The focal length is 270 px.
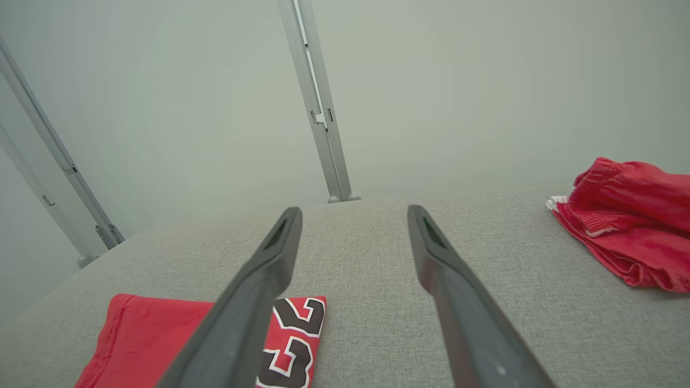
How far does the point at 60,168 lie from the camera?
958 millimetres

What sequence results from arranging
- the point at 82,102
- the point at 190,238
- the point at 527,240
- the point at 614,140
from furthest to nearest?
the point at 82,102, the point at 614,140, the point at 190,238, the point at 527,240

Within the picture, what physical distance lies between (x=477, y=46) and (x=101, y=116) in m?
1.144

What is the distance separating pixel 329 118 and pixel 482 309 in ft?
2.340

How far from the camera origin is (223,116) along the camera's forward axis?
786 millimetres

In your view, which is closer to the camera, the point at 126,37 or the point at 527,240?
the point at 527,240

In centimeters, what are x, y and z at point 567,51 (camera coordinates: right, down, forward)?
(49.2, -31.4, 57.4)

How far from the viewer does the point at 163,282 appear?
0.375 meters

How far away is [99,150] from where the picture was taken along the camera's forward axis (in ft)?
3.044

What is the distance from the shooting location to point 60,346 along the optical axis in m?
0.304

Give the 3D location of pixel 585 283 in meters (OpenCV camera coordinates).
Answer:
(0.217, 0.082, 0.235)

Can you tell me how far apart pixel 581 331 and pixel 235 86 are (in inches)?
32.67

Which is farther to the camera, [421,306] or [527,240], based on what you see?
[527,240]

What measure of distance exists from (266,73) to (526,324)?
743 mm

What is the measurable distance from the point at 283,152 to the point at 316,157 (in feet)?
0.338

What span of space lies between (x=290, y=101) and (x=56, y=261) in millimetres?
868

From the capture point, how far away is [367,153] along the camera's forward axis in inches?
29.94

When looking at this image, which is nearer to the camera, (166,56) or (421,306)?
(421,306)

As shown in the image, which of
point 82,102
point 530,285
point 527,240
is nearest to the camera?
point 530,285

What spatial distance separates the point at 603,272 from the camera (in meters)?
0.241

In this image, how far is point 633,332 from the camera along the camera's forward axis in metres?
0.190

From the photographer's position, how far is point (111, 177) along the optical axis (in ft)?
3.222

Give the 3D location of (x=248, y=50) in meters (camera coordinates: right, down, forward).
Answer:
(-0.253, -0.368, 0.685)
